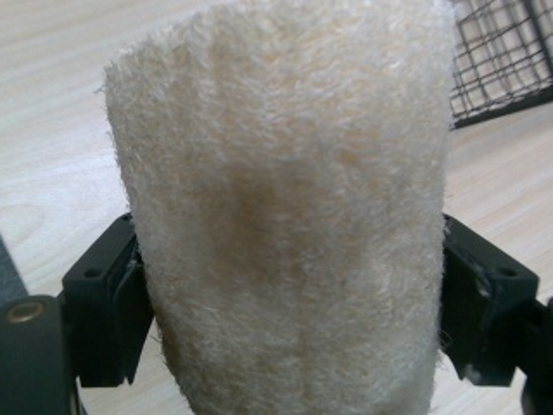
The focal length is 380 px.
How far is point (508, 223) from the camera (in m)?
0.226
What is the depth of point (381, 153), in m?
0.054
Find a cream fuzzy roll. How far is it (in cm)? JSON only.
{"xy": [286, 208], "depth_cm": 5.4}
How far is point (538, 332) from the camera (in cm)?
6.6
